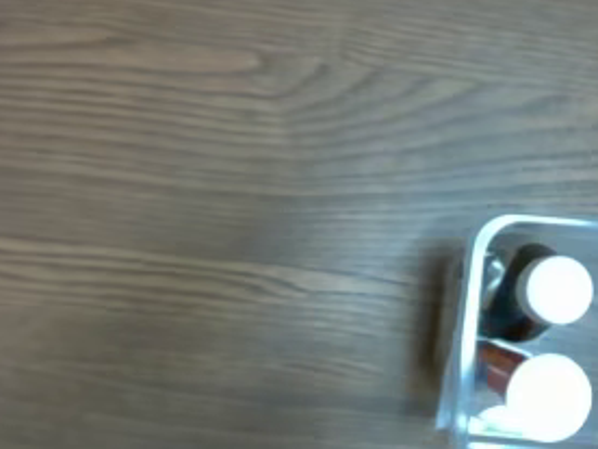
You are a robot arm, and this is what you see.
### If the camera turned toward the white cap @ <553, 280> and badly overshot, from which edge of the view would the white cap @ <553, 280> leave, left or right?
left

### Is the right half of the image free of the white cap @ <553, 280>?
no

